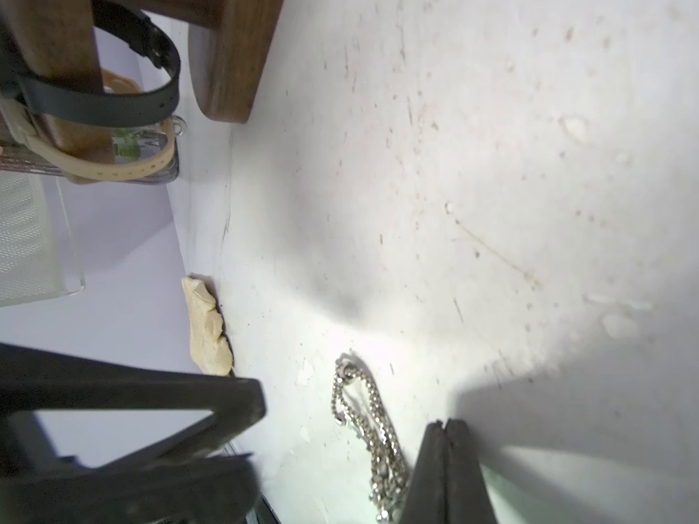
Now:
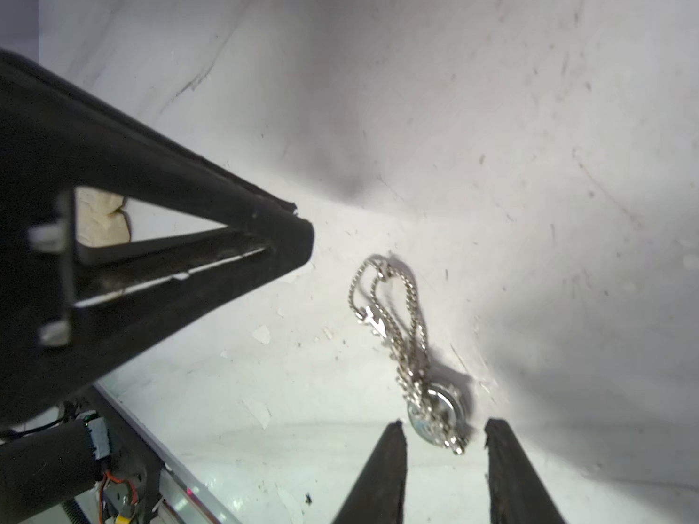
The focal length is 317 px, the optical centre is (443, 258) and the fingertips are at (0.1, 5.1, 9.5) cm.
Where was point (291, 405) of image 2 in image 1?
[335, 502]
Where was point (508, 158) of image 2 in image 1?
[398, 232]
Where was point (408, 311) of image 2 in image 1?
[372, 414]
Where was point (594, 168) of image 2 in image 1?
[470, 222]
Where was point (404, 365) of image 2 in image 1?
[385, 472]
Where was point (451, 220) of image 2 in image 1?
[378, 309]
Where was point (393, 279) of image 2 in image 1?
[353, 381]
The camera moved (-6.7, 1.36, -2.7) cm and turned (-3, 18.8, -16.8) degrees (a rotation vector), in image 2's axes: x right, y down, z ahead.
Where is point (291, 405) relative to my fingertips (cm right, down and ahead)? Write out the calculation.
In image 1: (335, 502)
Lens distortion: small
With the camera's turn undone = (335, 502) rotated by (3, -18.8, 16.8) degrees = (124, 464)
Parallax in x = 124 - 291 = -167 px
Pixels from centre = 124 - 443 = -319 px
Depth = (focal length · move right - pixels from centre · move ahead) / parallax = (317 · (-6.7) - (-319) · (-2.7)) / (-167) = (-2123.9 - 861.3) / (-167) = -2985.2 / (-167) = 17.9 cm
Right of the camera ≈ -8.6 cm
Down from the camera ≈ 7.7 cm
From the fingertips = (right, down, depth) - fingertips = (-8.6, 7.7, 17.9) - (0.1, 5.1, 9.5) = (-8.7, 2.6, 8.4) cm
Between the fingers? no
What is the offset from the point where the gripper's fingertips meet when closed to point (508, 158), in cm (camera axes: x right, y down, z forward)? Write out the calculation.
In image 1: (398, 232)
Lens distortion: small
With the camera's turn undone = (398, 232) rotated by (3, -18.8, 16.8) degrees = (297, 182)
Parallax in x = 297 - 508 = -211 px
Pixels from centre = 297 - 443 = -146 px
Depth = (focal length · move right - pixels from centre · move ahead) / parallax = (317 · (-6.7) - (-146) · (-2.7)) / (-211) = (-2123.9 - 394.2) / (-211) = -2518.1 / (-211) = 11.9 cm
Right of the camera ≈ 2.4 cm
Down from the camera ≈ -3.5 cm
From the fingertips = (right, down, depth) - fingertips = (2.4, -3.5, 11.9) - (0.1, 5.1, 9.5) = (2.3, -8.6, 2.4) cm
Between the fingers? no
